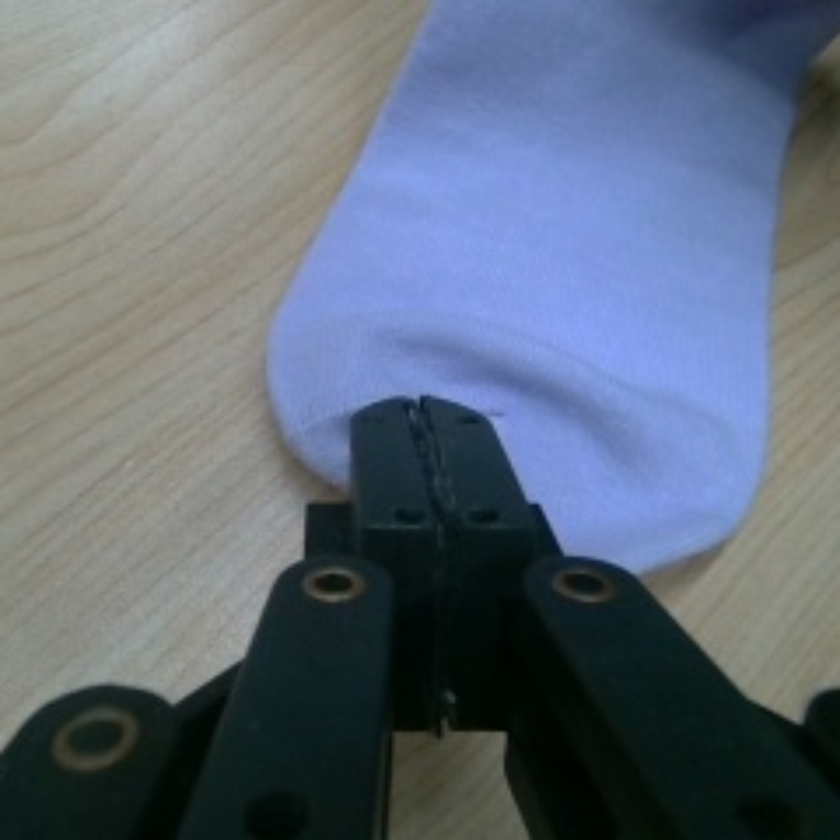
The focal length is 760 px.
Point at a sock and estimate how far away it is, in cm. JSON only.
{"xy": [540, 267], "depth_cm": 12.8}
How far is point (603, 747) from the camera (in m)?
0.054
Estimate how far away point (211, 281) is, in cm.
13.9
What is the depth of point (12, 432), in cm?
12.3
